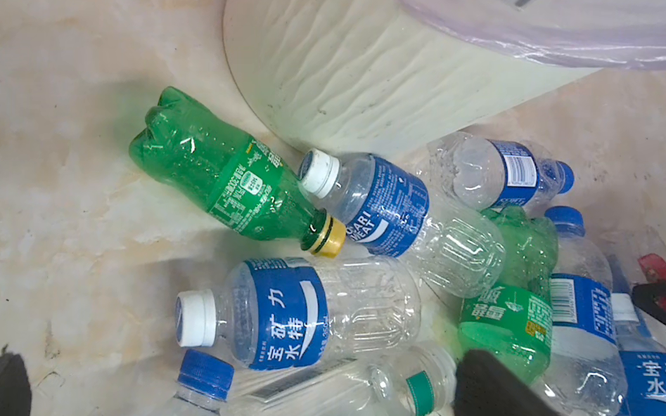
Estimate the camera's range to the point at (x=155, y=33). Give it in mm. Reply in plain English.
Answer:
The camera sees the point at (x=155, y=33) at a depth of 355mm.
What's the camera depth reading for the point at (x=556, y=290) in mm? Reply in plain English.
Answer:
The distance from the camera to the point at (x=556, y=290) is 444mm.
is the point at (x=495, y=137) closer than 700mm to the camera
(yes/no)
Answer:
yes
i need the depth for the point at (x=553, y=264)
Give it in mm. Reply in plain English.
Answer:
From the lens, the point at (x=553, y=264) is about 436mm away.
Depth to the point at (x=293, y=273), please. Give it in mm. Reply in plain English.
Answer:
The distance between the camera and the point at (x=293, y=273) comes out to 313mm.
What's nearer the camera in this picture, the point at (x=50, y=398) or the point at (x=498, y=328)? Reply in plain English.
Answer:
The nearer to the camera, of the point at (x=50, y=398) and the point at (x=498, y=328), is the point at (x=50, y=398).
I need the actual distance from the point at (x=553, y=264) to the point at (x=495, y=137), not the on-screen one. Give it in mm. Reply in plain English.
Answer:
distance from the point at (x=553, y=264) to the point at (x=495, y=137) is roughly 135mm
